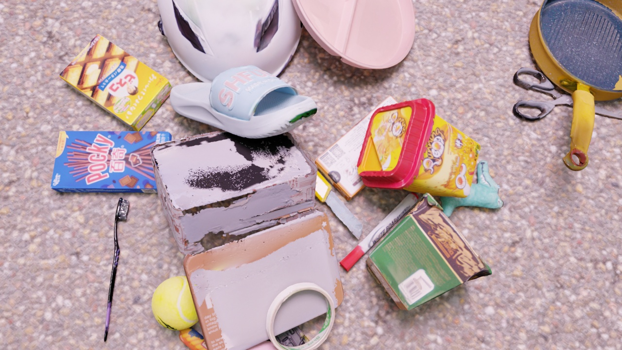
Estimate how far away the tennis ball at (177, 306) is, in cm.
55.8
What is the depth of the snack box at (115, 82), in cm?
66.0
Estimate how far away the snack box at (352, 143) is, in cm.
64.3
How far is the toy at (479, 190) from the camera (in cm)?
62.9
